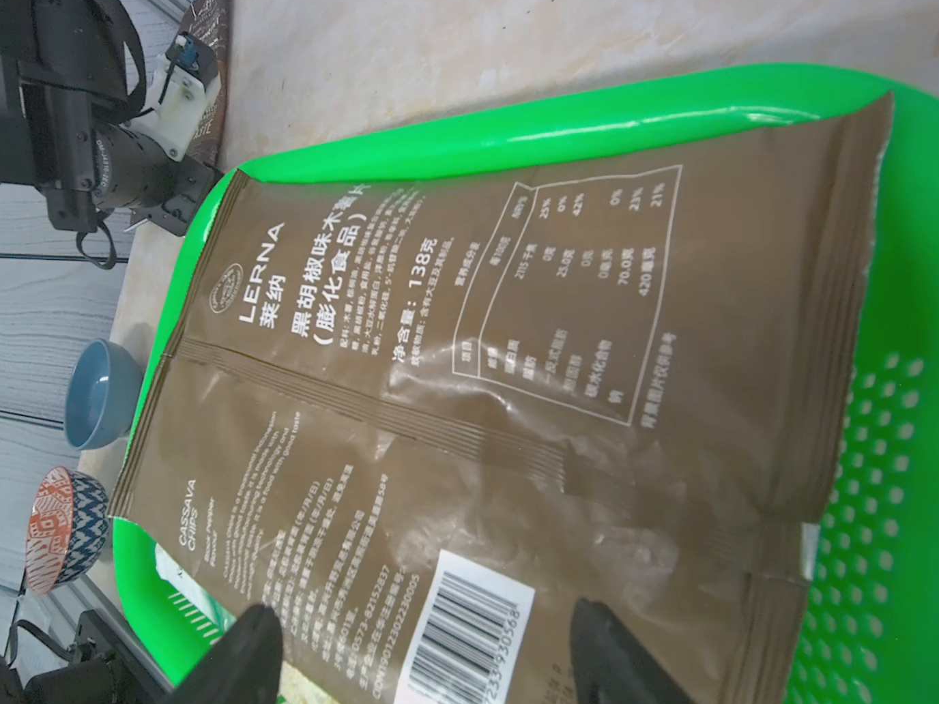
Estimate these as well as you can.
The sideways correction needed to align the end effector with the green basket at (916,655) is 0.102 meters to the right.
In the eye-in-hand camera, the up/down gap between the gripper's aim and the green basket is 0.007 meters down.
